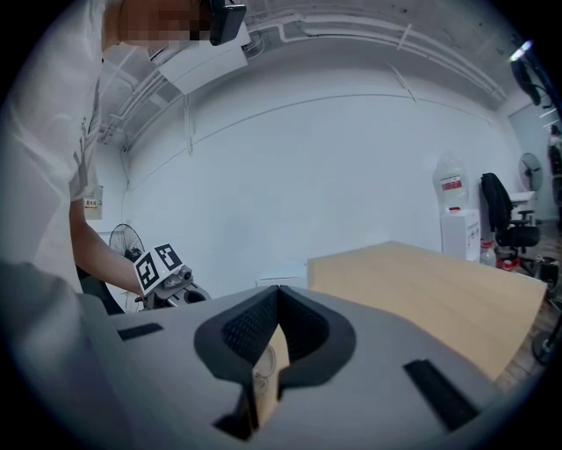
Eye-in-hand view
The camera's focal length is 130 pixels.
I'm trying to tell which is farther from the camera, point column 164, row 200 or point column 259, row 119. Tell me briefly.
Point column 164, row 200, I'd say.

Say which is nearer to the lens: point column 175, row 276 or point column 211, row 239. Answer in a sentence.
Point column 175, row 276 is nearer.

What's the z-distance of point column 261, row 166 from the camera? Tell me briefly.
Approximately 104.7cm.

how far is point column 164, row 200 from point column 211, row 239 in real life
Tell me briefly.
Roughly 86.2cm.

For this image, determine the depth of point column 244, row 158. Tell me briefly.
About 107.3cm.

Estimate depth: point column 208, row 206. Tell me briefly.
114.8cm, roughly.

